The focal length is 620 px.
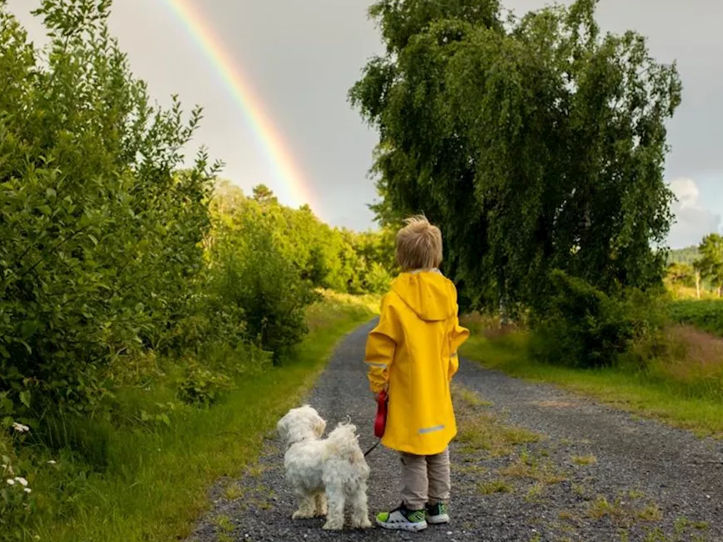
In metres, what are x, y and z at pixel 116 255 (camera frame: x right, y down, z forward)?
(-2.24, -0.14, 5.70)

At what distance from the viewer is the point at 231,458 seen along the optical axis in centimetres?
672

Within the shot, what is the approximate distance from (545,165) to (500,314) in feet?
18.6

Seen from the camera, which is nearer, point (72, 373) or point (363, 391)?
point (72, 373)

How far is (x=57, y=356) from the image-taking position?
16.5 feet

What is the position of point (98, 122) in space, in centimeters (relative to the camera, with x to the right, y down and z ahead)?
(-291, -165, 692)

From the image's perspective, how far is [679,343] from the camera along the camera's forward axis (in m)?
13.1

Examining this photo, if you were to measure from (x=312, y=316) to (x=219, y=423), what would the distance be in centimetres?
2453

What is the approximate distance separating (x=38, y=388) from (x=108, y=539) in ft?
5.43

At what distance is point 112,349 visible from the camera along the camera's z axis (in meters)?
5.58

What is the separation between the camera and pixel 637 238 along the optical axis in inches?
597

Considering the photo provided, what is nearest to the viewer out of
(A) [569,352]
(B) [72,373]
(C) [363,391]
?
(B) [72,373]

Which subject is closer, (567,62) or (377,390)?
(377,390)

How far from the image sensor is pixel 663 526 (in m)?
4.49

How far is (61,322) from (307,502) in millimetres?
2394

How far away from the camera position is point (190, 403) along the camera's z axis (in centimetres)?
916

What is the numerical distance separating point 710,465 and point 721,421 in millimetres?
2299

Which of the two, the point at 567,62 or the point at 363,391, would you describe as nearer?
the point at 363,391

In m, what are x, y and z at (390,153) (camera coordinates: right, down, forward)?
(1.07, -4.29, 22.53)

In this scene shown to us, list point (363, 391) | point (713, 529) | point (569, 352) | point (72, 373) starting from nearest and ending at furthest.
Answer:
point (713, 529) < point (72, 373) < point (363, 391) < point (569, 352)

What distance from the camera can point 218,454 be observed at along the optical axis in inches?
267

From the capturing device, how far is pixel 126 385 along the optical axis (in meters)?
6.56

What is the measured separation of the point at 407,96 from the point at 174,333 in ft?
41.6
